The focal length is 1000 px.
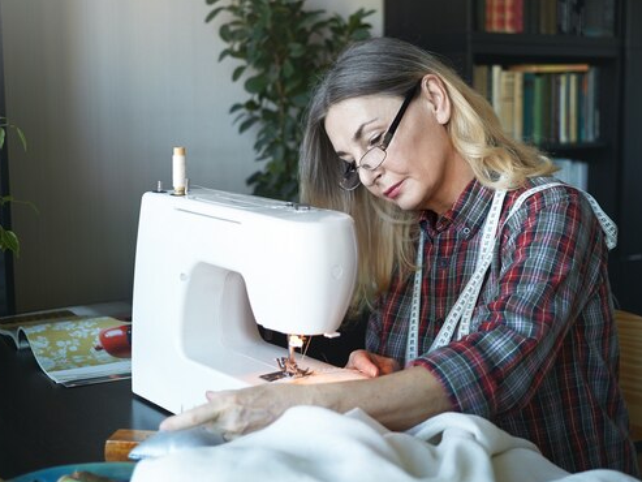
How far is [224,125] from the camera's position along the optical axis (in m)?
2.93

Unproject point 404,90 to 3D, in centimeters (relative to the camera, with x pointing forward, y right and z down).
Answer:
(171, 14, -26)

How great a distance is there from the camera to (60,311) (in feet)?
7.17

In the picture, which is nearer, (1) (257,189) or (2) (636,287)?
(1) (257,189)

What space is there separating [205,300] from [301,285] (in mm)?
270

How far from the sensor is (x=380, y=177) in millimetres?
1756

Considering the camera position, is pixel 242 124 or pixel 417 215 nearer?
pixel 417 215

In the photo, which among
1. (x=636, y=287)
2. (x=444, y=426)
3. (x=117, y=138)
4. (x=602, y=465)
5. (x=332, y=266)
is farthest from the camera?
(x=636, y=287)

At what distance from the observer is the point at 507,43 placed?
3.09 m

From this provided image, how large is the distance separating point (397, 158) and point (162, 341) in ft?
1.67

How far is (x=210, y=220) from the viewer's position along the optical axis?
1.51 m

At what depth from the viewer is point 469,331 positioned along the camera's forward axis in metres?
1.67

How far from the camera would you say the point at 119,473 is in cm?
114

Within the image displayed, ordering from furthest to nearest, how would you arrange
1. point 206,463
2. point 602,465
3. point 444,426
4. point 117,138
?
point 117,138 > point 602,465 > point 444,426 > point 206,463

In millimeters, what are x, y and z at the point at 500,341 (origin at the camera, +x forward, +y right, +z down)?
(1381, 248, 140)

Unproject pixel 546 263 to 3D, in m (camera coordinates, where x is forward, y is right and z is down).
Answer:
(1.49, 0.34, 0.03)

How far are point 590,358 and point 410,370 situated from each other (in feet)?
1.54

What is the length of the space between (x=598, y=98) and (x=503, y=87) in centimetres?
40

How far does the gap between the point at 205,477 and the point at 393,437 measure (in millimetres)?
220

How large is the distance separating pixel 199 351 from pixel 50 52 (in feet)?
4.27

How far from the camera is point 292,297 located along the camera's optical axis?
1380mm

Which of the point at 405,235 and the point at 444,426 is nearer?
the point at 444,426

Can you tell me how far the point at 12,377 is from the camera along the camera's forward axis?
1.75 m
